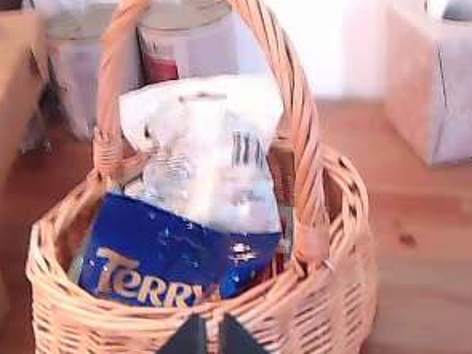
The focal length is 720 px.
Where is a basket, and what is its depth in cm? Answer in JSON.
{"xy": [311, 313], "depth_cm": 36.7}
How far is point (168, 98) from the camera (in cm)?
47.6
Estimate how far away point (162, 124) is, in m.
0.467
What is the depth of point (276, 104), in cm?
46.0
